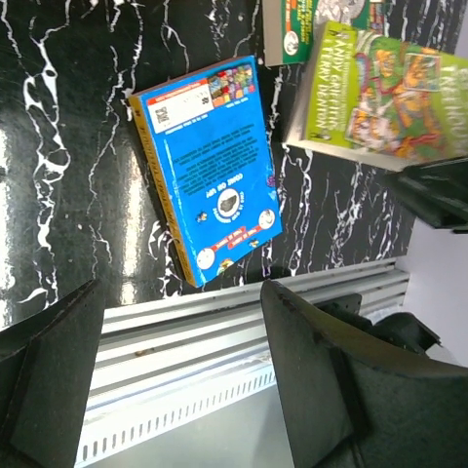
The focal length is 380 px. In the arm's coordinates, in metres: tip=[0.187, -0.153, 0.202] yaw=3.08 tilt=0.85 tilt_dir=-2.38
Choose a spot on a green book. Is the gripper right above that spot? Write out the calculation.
Green book: pixel (387, 102)
Where the gripper would land: (33, 205)
Gap right in the image: about 0.329 m
Gap up in the image: about 0.089 m
Image right, in the arm's axes = (cos(yaw), sin(yaw)) = (cos(3.08), sin(3.08)) = (-0.998, 0.062)
Image up, in the arm's axes = (-sin(yaw), cos(yaw)) = (-0.062, -0.998)
Move = gap right * image right + gap up * image up = 0.329 * (-0.998, 0.062) + 0.089 * (-0.062, -0.998) = (-0.334, -0.068) m
Goal = tip + move = (0.187, -0.153) + (-0.334, -0.068) = (-0.147, -0.221) m
Length of the move = sqrt((-0.334)^2 + (-0.068)^2) = 0.341 m
Lined up (within 0.02 m)? 0.341 >= 0.02, so no
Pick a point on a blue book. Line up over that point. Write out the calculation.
Blue book: pixel (199, 121)
Where the gripper would land: (33, 205)
Gap right in the image: about 0.145 m
Gap up in the image: about 0.066 m
Image right, in the arm's axes = (cos(yaw), sin(yaw)) = (cos(3.08), sin(3.08)) = (-0.998, 0.062)
Image up, in the arm's axes = (-sin(yaw), cos(yaw)) = (-0.062, -0.998)
Move = gap right * image right + gap up * image up = 0.145 * (-0.998, 0.062) + 0.066 * (-0.062, -0.998) = (-0.149, -0.057) m
Goal = tip + move = (0.187, -0.153) + (-0.149, -0.057) = (0.038, -0.210) m
Length of the move = sqrt((-0.149)^2 + (-0.057)^2) = 0.160 m
Lined up to begin with (within 0.02 m)? 0.160 >= 0.02, so no
